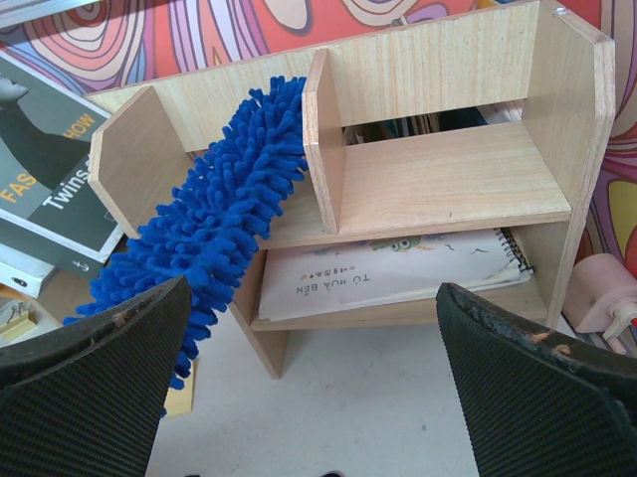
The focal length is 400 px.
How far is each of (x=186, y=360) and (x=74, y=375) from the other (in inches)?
6.37

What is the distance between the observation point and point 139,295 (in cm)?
12.1

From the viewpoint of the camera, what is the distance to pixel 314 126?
0.283 m

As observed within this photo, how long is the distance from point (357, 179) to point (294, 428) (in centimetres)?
31.1

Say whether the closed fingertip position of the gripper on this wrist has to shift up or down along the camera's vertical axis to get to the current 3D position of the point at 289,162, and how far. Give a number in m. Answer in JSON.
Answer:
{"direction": "up", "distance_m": 0.077}

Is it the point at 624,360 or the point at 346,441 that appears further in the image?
the point at 346,441

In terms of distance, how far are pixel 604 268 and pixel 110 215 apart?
54.3 cm

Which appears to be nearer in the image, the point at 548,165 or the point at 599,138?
the point at 599,138

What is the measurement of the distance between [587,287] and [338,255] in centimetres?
30.0

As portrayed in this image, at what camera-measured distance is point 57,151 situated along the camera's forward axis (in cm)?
37.1

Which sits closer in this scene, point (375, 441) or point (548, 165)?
point (548, 165)

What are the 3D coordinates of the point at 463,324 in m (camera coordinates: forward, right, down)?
(0.124, 0.046, 0.026)

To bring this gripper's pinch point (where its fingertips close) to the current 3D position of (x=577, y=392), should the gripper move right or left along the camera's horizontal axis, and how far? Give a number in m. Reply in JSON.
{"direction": "right", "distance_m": 0.048}

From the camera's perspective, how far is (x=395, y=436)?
0.444 metres

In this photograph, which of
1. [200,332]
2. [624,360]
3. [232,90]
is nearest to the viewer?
[624,360]

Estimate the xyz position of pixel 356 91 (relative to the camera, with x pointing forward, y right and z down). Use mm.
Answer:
(385, 39, -148)

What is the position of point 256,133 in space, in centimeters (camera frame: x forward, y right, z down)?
(30.6, -4.8, -8.5)

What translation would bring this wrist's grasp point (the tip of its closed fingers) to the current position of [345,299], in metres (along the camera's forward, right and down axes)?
(0.279, 0.033, 0.044)

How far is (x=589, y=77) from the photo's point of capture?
0.248 metres

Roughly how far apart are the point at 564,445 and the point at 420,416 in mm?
420

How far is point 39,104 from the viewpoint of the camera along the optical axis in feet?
1.262

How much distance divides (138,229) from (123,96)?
0.694 feet

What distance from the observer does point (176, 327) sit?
0.445 feet

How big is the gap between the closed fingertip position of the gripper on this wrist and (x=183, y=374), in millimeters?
129

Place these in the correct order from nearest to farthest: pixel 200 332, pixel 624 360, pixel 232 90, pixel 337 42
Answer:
1. pixel 624 360
2. pixel 200 332
3. pixel 337 42
4. pixel 232 90

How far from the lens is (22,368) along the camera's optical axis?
66 mm

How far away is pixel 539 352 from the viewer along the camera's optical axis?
0.273ft
